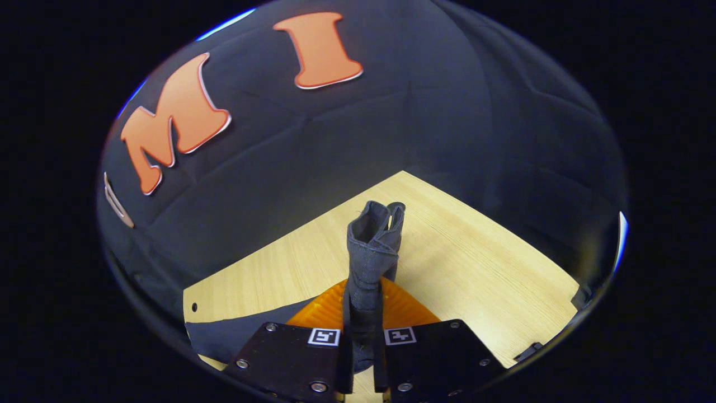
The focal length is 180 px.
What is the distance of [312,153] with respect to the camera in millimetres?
387

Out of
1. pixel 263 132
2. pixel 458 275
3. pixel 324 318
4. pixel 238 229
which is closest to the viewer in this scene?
pixel 324 318

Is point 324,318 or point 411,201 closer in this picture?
point 324,318

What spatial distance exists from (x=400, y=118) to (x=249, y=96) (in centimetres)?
37.6

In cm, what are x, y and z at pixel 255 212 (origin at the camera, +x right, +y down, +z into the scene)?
(-26.9, 2.0, 41.0)

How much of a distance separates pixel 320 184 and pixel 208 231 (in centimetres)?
36.1

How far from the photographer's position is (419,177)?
59.8cm

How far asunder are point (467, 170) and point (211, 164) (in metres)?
0.75

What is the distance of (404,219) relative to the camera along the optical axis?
41.4 centimetres

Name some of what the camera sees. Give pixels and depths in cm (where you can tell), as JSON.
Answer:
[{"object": "table", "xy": [475, 268], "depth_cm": 25.8}, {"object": "jeans", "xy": [372, 240]}, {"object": "cloth", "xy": [246, 331]}]

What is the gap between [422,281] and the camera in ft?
0.91

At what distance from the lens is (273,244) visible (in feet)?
1.57

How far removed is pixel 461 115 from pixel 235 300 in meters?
0.89

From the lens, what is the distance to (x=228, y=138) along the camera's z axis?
0.27 metres

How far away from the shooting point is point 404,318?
0.08m

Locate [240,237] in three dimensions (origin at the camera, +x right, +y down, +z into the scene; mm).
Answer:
(-343, 101, 426)

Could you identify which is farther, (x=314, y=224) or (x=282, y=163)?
(x=314, y=224)

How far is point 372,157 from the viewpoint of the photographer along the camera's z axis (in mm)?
472
